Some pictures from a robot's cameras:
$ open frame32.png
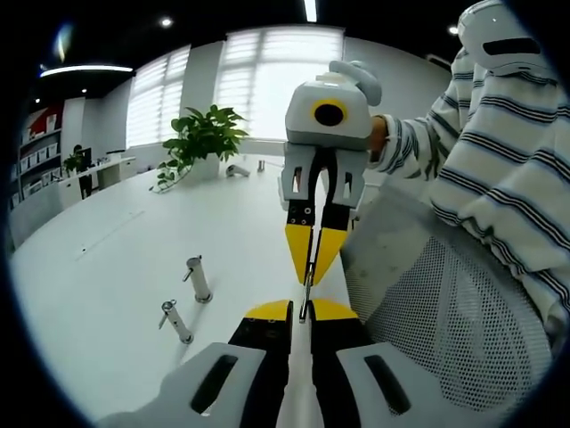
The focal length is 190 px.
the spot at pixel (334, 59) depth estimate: 177 cm
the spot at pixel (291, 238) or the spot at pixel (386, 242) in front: the spot at pixel (291, 238)
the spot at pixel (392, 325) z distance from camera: 20 cm
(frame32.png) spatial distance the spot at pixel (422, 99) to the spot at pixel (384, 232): 259 cm
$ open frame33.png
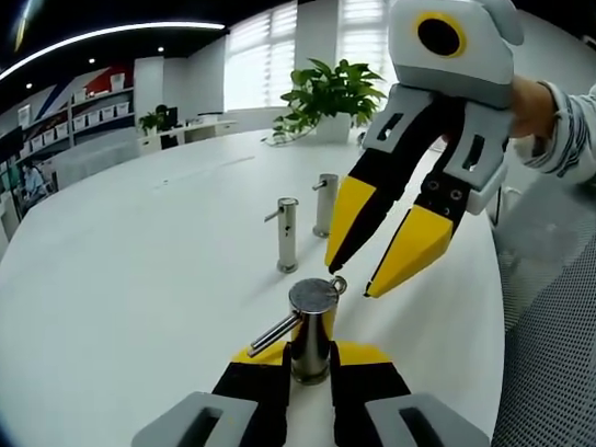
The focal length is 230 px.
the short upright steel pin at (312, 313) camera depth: 8 cm
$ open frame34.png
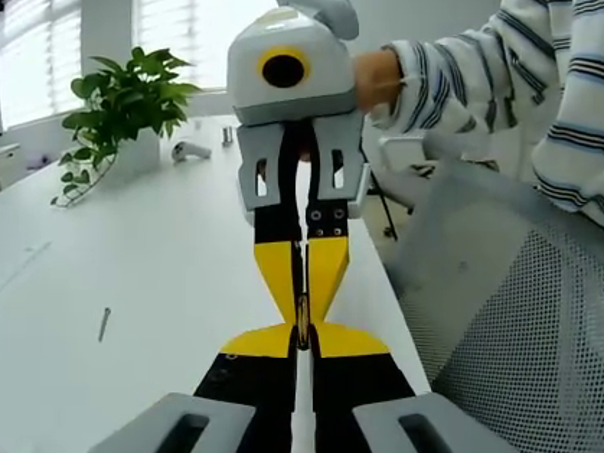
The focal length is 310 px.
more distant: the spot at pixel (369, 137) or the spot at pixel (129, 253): the spot at pixel (369, 137)
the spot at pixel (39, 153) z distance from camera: 241 cm
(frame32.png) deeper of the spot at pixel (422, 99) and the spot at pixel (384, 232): the spot at pixel (422, 99)
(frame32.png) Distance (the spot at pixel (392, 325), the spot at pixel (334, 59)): 273 cm
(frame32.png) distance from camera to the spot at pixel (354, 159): 17 cm
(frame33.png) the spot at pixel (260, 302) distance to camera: 16 cm
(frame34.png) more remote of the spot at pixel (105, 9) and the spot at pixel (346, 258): the spot at pixel (105, 9)
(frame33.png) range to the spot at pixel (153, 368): 10 cm
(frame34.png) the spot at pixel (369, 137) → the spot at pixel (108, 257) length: 221 cm
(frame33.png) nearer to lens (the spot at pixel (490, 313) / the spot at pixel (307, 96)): the spot at pixel (490, 313)
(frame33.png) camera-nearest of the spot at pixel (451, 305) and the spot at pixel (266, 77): the spot at pixel (451, 305)
